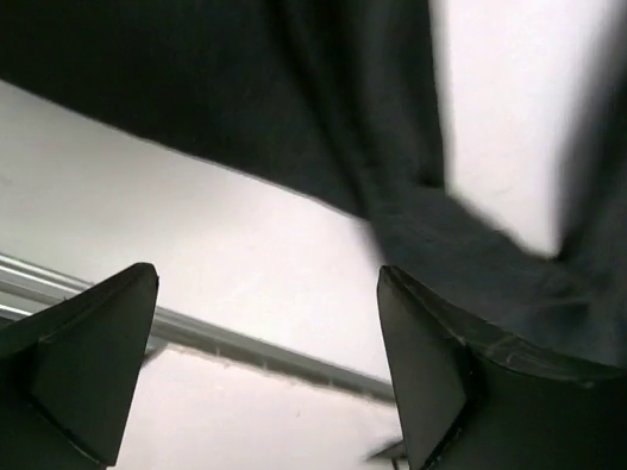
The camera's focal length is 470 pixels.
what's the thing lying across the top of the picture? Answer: dark, folded fabric
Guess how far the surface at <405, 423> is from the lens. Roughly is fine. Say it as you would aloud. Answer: Twelve centimetres
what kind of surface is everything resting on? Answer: it's a plain white surface with a metallic-looking edge or rail running along it.
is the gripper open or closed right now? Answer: open
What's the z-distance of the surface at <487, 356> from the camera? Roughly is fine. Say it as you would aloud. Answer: Eight centimetres
